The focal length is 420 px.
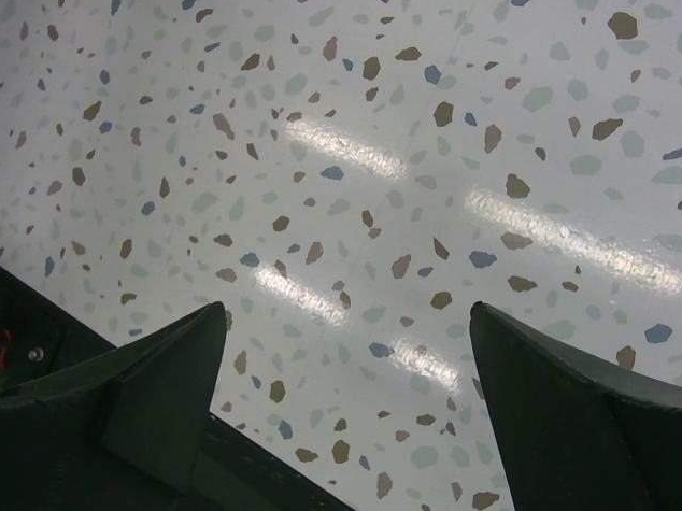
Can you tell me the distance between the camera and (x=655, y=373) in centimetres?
26.7

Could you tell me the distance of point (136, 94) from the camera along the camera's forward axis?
41.3 centimetres

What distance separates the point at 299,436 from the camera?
1.130ft

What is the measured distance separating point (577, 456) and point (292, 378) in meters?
0.291

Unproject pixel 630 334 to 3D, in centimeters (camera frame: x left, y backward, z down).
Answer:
(-19.2, -27.2, 5.2)

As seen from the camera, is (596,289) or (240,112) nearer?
(596,289)

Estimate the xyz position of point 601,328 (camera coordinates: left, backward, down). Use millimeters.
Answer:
(-176, -278, 49)

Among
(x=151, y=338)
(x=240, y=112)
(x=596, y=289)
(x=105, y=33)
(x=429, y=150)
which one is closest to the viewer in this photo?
(x=151, y=338)

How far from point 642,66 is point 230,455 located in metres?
0.429

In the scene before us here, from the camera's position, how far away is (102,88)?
1.400 ft

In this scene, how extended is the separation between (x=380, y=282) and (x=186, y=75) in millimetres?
264

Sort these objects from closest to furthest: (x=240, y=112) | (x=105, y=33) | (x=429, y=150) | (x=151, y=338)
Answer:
1. (x=151, y=338)
2. (x=429, y=150)
3. (x=240, y=112)
4. (x=105, y=33)

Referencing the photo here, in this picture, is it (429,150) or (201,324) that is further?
(429,150)

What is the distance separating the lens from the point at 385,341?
0.325 metres

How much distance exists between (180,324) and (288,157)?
0.851ft

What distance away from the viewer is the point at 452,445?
1.002ft

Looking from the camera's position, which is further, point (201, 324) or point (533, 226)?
point (533, 226)

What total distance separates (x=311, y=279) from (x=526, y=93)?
0.213 meters

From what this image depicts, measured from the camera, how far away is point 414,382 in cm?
31.6

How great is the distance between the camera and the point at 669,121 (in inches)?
10.64

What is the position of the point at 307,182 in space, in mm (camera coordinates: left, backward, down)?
(28, -351, -60)

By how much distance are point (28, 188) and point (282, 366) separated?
344 millimetres

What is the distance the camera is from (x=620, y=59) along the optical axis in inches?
11.06
